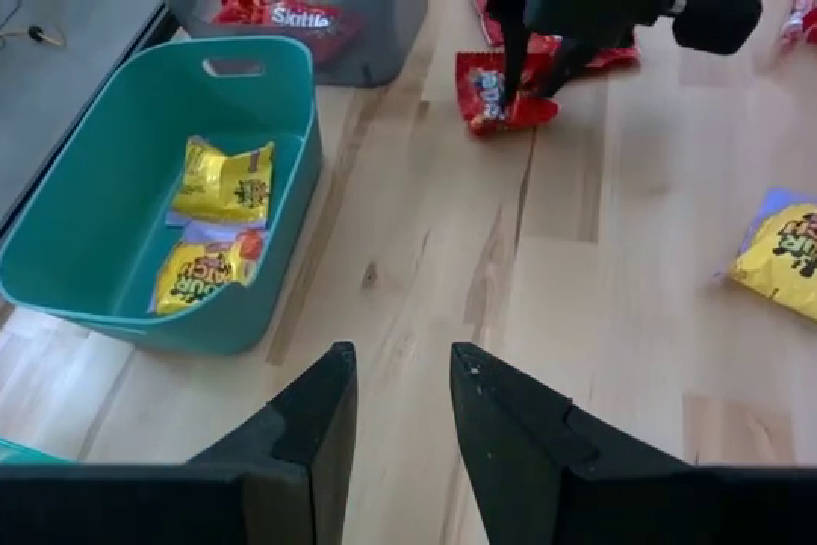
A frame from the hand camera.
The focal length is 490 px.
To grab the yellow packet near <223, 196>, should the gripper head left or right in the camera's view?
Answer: Left.
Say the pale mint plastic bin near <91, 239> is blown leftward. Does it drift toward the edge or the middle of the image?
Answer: The edge.
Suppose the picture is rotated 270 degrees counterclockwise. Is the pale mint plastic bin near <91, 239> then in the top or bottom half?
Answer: Top.
